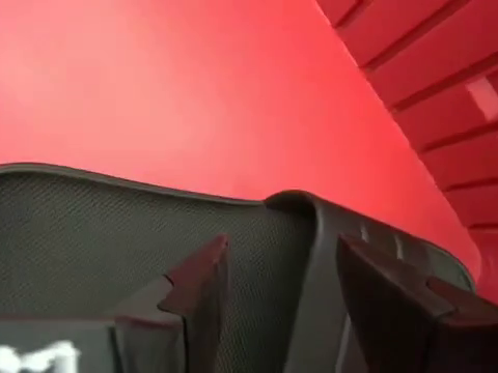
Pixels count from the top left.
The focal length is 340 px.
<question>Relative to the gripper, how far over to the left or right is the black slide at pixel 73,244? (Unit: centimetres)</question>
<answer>Centering the tool tip on the black slide at pixel 73,244 calls for a sideways translation of 8.6 cm to the left.</answer>
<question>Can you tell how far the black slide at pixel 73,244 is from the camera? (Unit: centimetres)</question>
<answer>The camera's distance to the black slide at pixel 73,244 comes out to 14.4 cm.</answer>
